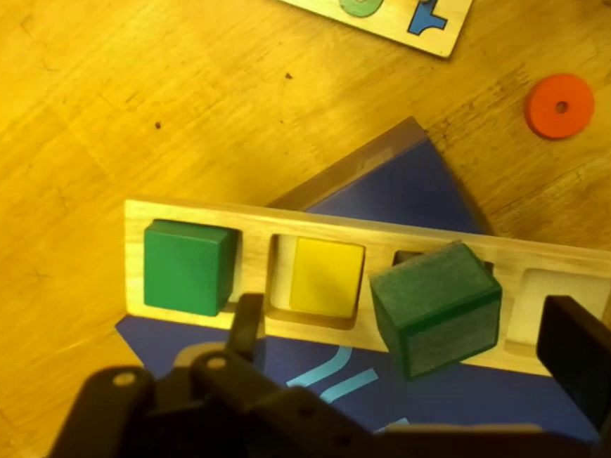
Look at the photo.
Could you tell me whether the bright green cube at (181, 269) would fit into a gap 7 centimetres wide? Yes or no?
Yes
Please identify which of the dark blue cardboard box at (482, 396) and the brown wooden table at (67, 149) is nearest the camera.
The closer one is the dark blue cardboard box.
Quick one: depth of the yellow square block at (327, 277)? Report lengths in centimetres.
The camera is 21.4 centimetres from the yellow square block at (327, 277).
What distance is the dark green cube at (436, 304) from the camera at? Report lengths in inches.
That's 7.0 inches.
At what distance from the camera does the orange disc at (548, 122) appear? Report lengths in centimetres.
Somewhere near 30.0 centimetres.
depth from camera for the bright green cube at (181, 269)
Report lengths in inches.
Roughly 8.1 inches.
